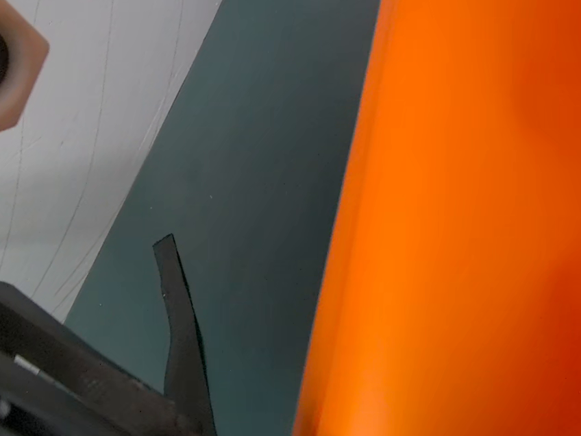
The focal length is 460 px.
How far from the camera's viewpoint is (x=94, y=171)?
0.605 metres

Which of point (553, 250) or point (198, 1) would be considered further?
point (198, 1)

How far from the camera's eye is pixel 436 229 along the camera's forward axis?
72 mm

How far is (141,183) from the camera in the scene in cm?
56.6

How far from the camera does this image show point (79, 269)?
609mm

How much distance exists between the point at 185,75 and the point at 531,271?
649mm

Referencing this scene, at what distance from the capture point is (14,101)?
102 millimetres

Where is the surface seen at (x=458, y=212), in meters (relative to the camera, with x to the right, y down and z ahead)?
(0.023, -0.001, 0.072)

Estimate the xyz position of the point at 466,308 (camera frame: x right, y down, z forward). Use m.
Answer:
(0.023, 0.012, 0.069)

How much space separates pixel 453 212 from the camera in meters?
0.072

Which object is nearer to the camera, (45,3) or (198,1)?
(45,3)

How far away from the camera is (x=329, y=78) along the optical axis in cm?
30.3

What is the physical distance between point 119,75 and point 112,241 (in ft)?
0.730

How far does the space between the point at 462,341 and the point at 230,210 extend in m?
0.265

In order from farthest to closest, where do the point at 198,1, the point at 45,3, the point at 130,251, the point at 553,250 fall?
1. the point at 198,1
2. the point at 45,3
3. the point at 130,251
4. the point at 553,250

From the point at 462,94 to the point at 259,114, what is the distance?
0.987 feet

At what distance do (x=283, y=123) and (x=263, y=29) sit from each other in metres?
0.177

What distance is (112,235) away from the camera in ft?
1.870

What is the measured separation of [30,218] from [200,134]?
290 millimetres

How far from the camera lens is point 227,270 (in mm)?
286

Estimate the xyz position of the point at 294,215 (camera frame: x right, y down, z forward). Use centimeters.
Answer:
(0.0, -0.1, 25.8)

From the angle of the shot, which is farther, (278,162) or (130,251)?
(130,251)

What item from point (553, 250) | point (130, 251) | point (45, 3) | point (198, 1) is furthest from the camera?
point (198, 1)
